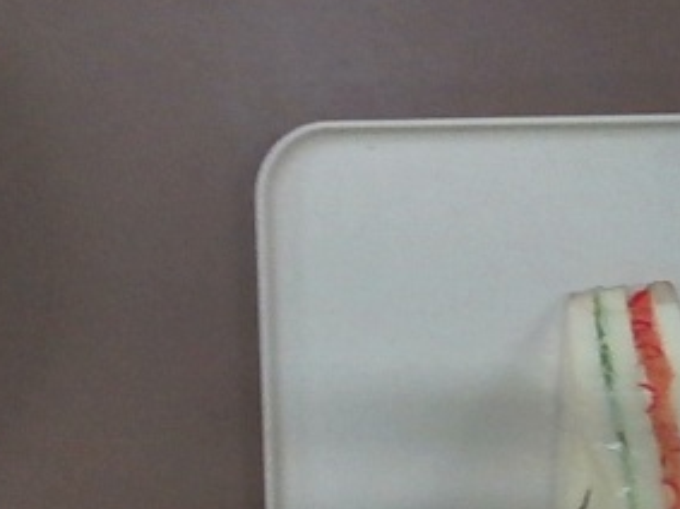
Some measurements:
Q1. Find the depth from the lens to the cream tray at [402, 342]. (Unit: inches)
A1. It's about 17.4 in away.

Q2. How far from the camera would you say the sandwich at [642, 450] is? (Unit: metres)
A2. It's 0.411 m away.

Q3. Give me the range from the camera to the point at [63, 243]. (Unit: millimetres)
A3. It's about 459 mm away.

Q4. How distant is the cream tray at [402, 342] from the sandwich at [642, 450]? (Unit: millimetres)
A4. Estimated: 120 mm.

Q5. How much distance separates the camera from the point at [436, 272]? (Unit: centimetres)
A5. Somewhere near 43.8 cm.

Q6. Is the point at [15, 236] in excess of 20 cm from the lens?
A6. Yes.

